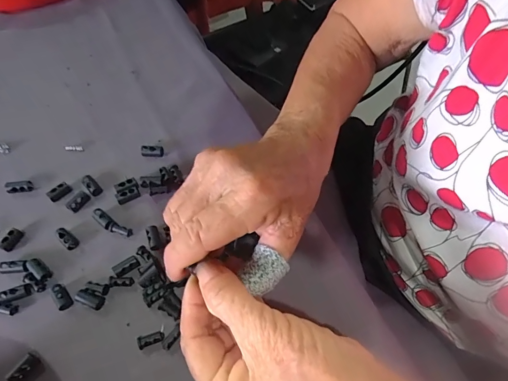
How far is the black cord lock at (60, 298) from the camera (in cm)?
24.5
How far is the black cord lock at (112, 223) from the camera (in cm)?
27.2
